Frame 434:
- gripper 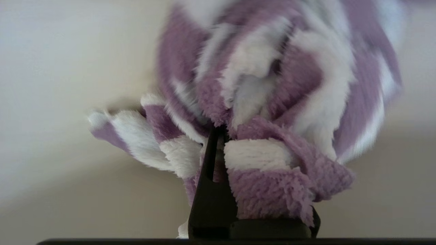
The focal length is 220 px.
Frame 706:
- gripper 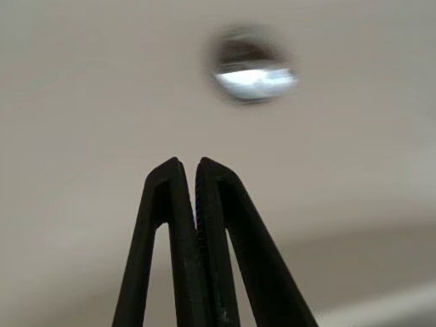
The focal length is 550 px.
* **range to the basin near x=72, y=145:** 0.375 m.
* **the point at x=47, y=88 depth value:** 0.375 m.
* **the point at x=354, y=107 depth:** 0.519 m.
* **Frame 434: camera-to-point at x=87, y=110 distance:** 0.172 m.
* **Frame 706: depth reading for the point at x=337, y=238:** 0.476 m.
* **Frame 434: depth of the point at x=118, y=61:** 0.154 m.
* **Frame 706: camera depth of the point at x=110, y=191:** 0.381 m.
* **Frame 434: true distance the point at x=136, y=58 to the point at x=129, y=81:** 0.019 m.
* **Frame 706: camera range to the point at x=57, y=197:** 0.358 m.
